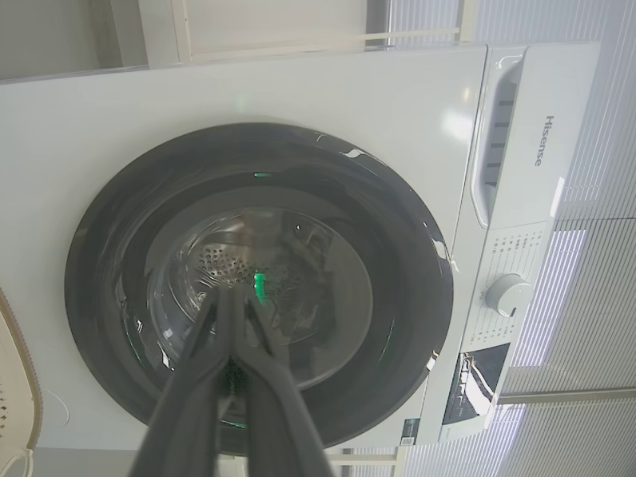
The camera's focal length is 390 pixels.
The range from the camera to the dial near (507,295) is 521 millimeters.
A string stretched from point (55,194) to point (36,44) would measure 502 millimeters.
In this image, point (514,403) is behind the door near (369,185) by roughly 1413 millimeters.
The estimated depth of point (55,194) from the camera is 400 millimeters.
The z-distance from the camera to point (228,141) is 373 millimeters.
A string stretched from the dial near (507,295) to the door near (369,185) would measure 238 millimeters.
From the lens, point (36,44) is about 671 millimeters away.
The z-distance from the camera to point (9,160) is 376 millimeters.
